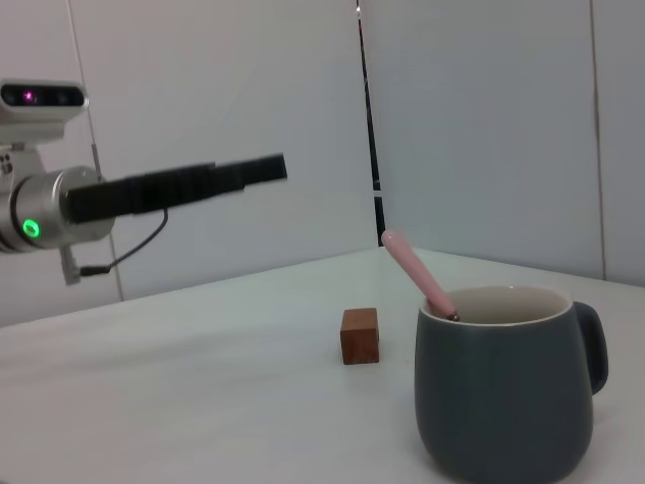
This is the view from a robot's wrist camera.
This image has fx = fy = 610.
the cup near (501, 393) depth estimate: 29.8 centimetres
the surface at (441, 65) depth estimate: 81.3 centimetres
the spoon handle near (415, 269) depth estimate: 35.0 centimetres
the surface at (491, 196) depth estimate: 78.9 centimetres
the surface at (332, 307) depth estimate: 67.6 centimetres
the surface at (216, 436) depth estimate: 40.3 centimetres
